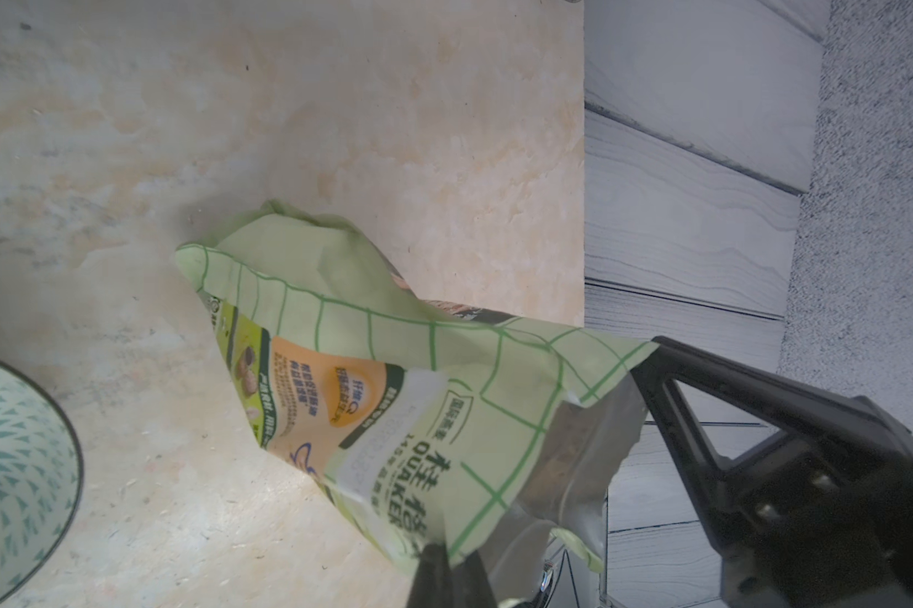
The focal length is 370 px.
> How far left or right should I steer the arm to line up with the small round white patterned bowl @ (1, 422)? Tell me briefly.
It's 20.3 centimetres to the left.
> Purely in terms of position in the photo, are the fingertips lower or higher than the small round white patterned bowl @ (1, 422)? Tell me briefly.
In the photo, the fingertips appear lower than the small round white patterned bowl @ (1, 422).
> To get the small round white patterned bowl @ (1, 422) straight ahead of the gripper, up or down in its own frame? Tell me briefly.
Move the gripper down.
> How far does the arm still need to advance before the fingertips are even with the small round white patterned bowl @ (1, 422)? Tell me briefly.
That'd be 7.6 centimetres.
